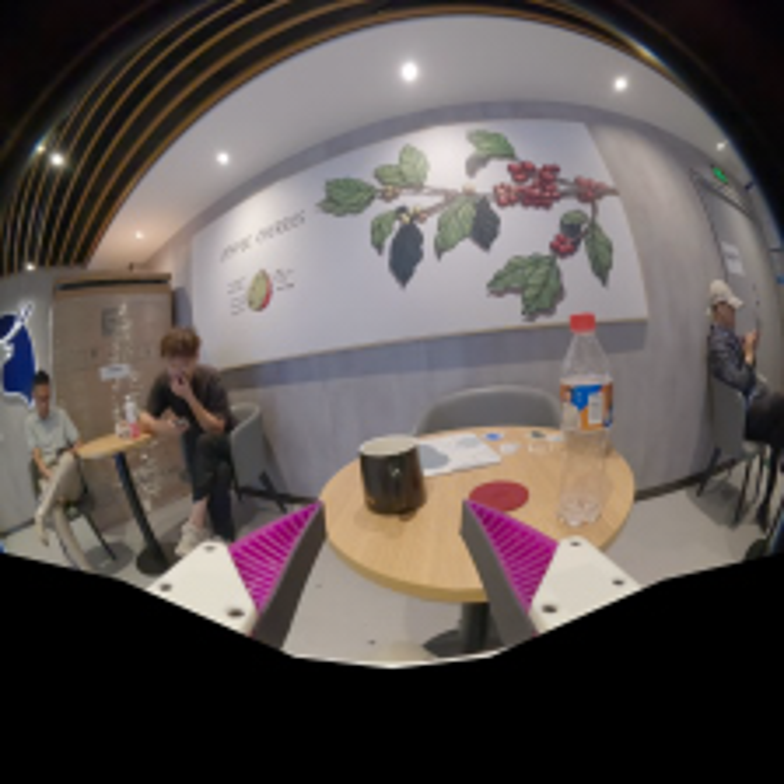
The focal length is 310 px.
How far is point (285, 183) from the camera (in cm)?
155.6
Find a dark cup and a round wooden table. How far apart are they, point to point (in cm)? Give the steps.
Dark cup: pixel (390, 477), depth: about 41.6 cm
Round wooden table: pixel (393, 533), depth: about 38.0 cm
Offset across the image: about 7.1 cm
Depth offset = 41.6 - 38.0 = 3.6 cm
Distance = sqrt(offset across the image^2 + depth offset^2) = sqrt(7.1^2 + 3.6^2) = 8.0 cm
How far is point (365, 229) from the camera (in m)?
1.47
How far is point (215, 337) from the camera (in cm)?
200.3
